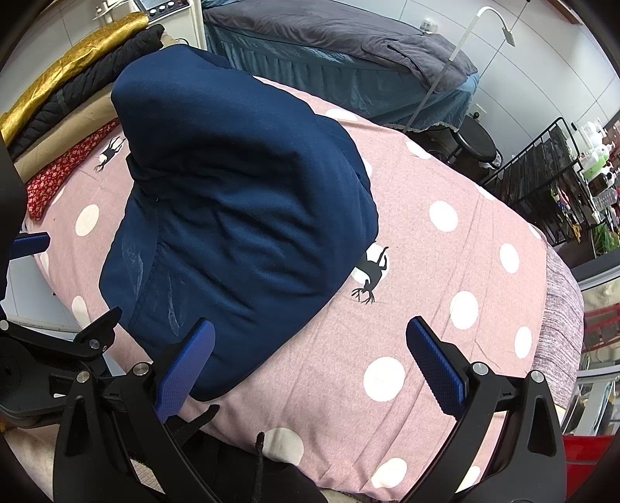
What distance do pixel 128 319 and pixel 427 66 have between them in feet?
3.323

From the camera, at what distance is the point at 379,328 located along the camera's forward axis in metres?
0.335

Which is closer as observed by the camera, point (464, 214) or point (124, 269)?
point (124, 269)

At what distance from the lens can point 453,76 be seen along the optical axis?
0.567 meters

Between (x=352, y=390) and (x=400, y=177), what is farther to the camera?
(x=400, y=177)

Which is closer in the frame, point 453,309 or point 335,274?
point 335,274

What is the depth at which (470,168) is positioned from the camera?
1137mm

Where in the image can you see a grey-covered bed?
(329, 35)

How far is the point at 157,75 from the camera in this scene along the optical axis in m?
0.112

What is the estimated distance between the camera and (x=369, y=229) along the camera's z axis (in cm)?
27.6

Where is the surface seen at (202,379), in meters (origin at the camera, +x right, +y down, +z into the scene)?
(-0.116, 0.143, 0.214)

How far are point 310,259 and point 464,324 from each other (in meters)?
0.327

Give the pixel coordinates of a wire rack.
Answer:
(543, 174)

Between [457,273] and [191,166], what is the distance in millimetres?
439

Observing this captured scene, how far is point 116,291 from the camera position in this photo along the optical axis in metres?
0.206

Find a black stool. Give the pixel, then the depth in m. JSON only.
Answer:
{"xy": [476, 142], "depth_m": 0.880}

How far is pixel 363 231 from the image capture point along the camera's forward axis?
25.6 cm

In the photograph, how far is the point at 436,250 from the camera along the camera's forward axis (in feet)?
1.274

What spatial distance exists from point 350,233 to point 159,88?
0.211m

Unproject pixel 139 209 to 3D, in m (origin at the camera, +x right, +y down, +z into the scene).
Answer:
(-0.189, -0.044, 0.215)
